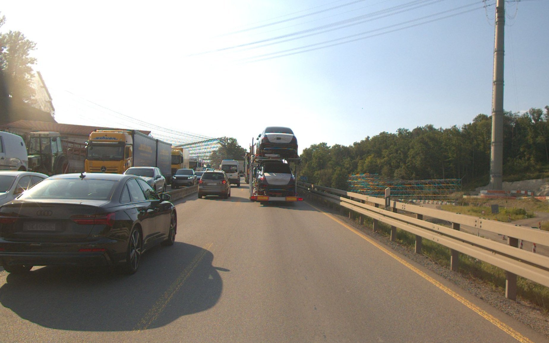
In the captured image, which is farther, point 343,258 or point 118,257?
point 343,258

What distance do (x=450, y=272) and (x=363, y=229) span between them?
5861 mm

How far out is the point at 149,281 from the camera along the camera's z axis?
21.8 ft

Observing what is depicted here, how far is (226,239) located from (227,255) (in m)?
2.33

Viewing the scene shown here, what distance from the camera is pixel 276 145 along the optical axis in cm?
2237

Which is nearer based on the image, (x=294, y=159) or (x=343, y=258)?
(x=343, y=258)

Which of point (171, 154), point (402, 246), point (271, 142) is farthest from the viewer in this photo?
point (171, 154)

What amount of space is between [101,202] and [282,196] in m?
18.4

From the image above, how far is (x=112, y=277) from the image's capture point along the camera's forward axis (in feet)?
20.2

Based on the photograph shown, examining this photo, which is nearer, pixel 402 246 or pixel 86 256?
pixel 86 256

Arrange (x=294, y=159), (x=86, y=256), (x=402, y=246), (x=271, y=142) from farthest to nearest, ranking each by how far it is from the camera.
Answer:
(x=294, y=159), (x=271, y=142), (x=402, y=246), (x=86, y=256)

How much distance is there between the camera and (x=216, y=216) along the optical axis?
16.6 meters

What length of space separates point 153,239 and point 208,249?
1.08 metres

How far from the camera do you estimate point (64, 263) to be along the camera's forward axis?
5399 mm

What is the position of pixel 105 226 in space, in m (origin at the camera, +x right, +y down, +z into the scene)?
(-2.05, 0.64, 5.87)

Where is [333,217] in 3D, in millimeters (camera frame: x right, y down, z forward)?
(2088, 1564, 17028)

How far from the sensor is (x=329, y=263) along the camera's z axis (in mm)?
8155

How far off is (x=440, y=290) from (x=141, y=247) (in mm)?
4322

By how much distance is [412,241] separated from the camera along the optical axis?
1245cm

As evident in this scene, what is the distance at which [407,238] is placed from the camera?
1268cm

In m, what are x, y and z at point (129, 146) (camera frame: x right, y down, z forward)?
(-9.34, -1.56, 31.13)

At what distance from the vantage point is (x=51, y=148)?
20756mm

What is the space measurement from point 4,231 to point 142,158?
29.9m
